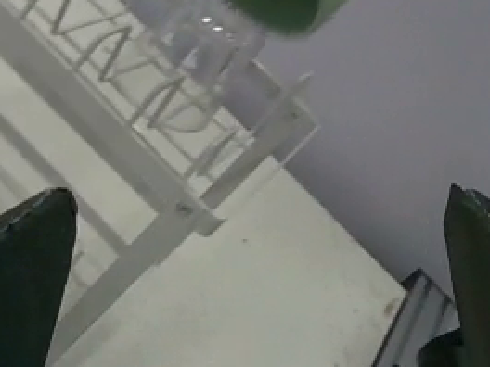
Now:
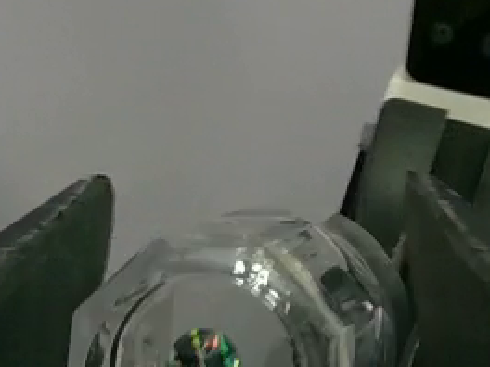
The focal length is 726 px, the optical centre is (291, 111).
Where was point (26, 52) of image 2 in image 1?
[356, 15]
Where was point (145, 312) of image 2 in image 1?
moved
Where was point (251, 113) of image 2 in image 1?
out of view
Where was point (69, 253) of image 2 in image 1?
on the gripper
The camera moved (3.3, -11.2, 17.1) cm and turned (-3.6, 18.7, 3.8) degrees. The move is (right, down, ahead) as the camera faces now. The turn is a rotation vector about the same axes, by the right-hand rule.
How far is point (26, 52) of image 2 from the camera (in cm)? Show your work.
Same point in image 1: (356, 15)
Lens distortion: small
Without the rotation = (356, 15) rotated by (3.6, -18.7, -3.8) degrees = (107, -32)
Parallax in y = -32 - 52 = -84 px
Pixels from centre = -32 - 111 = -143 px
Depth = (focal length · move down - pixels from centre · move ahead) / parallax = (726 · (-11.2) - (-143) · 17.1) / (-84) = (-8131.2 - (-2445.3)) / (-84) = -5685.9 / (-84) = 67.7 cm
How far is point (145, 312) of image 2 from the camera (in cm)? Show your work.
Same point in image 1: it moved, so can't triangulate
Depth by eye ≈ 13.7 cm
